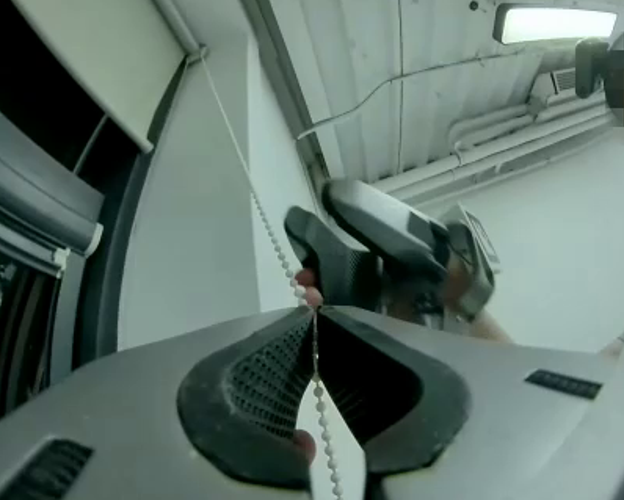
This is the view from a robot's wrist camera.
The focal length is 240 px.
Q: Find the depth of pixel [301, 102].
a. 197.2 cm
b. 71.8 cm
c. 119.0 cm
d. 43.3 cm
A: c.
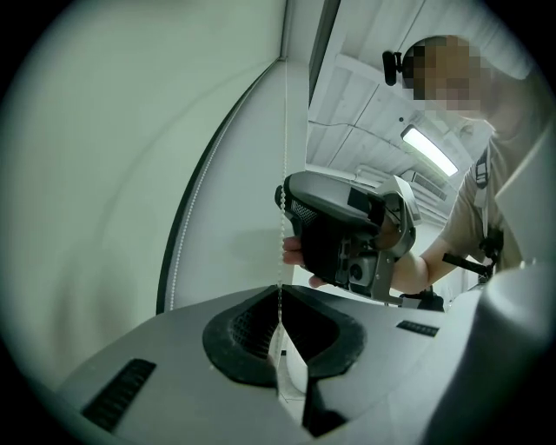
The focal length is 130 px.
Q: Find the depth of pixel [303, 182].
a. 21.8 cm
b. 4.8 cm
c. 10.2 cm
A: c.
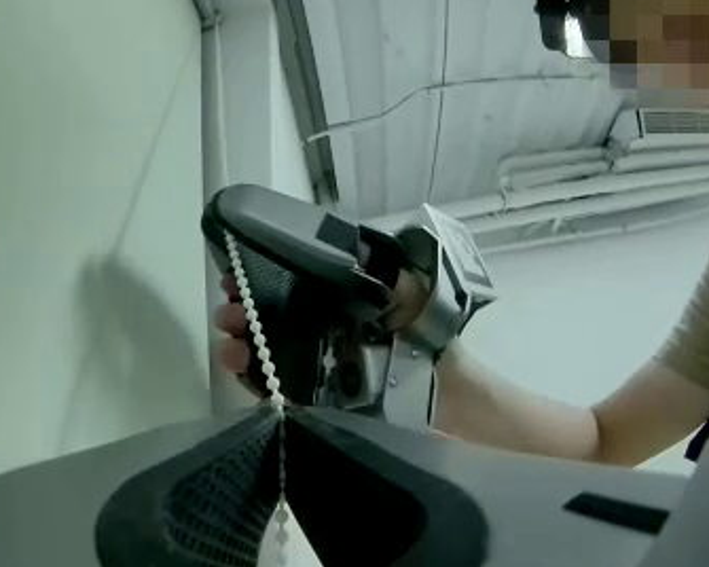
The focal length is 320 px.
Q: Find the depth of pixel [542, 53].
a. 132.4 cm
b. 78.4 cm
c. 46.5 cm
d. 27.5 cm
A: a.
